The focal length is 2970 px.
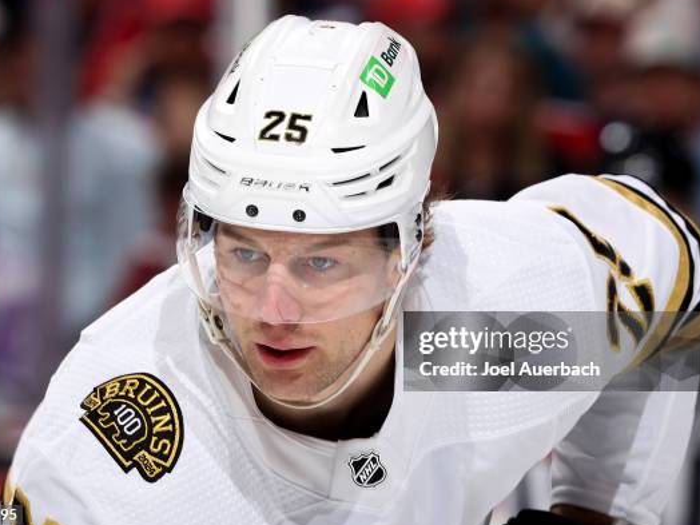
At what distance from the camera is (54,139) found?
8385 millimetres

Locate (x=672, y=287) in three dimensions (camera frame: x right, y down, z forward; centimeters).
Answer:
(52, 4, 482)

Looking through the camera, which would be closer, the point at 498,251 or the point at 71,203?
the point at 498,251

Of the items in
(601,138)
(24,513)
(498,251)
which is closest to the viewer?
(24,513)

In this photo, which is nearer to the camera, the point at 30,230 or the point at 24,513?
the point at 24,513

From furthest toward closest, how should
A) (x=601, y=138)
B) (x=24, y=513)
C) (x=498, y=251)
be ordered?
(x=601, y=138) → (x=498, y=251) → (x=24, y=513)

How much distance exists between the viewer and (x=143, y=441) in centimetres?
397

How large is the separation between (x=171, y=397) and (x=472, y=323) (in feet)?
1.89

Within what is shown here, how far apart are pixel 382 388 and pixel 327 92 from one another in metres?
0.57

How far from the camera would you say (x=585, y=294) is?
4561 mm

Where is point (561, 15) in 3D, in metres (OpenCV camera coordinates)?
(0.59, -0.69, 8.35)

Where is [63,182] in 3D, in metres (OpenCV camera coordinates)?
(-0.81, -0.23, 8.42)

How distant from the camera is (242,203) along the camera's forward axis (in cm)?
387

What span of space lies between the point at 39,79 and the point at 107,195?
1.33 feet

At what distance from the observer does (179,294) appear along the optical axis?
4366mm

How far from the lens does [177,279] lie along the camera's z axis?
14.6 feet

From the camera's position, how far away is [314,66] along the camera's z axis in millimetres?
4050

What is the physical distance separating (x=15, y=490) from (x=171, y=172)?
458cm

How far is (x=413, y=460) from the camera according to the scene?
167 inches

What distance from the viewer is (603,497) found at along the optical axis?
16.2 feet

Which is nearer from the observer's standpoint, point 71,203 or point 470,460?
point 470,460

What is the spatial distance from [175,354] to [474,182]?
3418 mm

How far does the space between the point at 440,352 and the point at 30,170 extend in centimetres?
429
